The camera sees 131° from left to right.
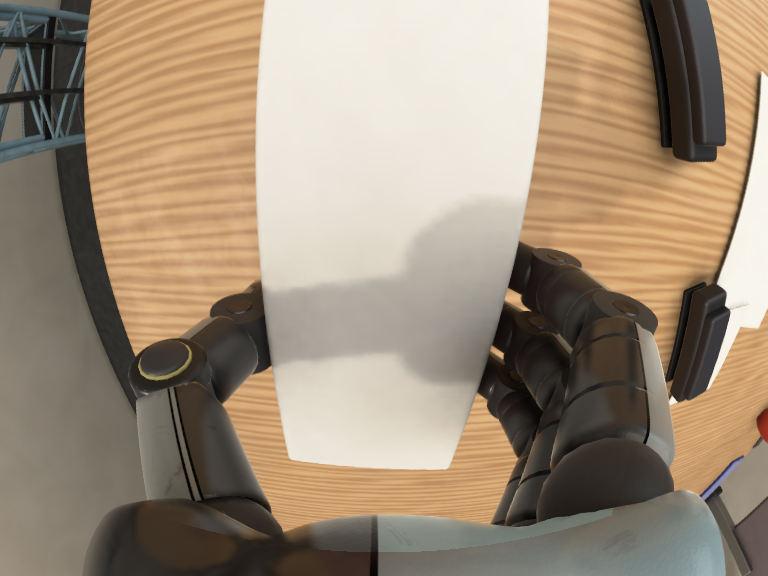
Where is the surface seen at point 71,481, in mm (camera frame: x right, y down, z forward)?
(-1611, 997, 984)

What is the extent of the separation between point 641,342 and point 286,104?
11.6cm

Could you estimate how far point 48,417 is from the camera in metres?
0.937

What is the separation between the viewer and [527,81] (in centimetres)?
8.2

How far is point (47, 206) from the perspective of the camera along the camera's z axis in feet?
3.122

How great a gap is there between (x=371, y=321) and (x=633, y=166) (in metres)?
0.345

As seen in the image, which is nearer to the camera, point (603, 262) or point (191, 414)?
point (191, 414)

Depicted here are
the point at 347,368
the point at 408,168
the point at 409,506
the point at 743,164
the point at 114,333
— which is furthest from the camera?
the point at 114,333

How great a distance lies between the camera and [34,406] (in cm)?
86.0

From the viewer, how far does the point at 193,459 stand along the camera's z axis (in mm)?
62

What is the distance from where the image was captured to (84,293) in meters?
1.259

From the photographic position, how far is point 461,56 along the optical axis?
0.080 metres

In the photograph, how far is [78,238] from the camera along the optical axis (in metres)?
1.125

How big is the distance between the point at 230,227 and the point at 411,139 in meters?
0.284

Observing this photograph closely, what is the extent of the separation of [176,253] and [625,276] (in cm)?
53.0

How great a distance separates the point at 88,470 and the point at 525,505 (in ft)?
7.141

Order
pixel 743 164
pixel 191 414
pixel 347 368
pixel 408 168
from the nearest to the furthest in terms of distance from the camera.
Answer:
pixel 191 414 < pixel 408 168 < pixel 347 368 < pixel 743 164

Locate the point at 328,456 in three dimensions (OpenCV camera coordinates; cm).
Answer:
(-2.9, 8.7, 15.8)

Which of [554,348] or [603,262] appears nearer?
[554,348]

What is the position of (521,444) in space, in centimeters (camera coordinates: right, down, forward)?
(5.6, 6.4, 11.9)

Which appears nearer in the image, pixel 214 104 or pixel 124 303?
pixel 214 104

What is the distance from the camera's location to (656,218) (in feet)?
0.981

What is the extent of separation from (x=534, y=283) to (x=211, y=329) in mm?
121
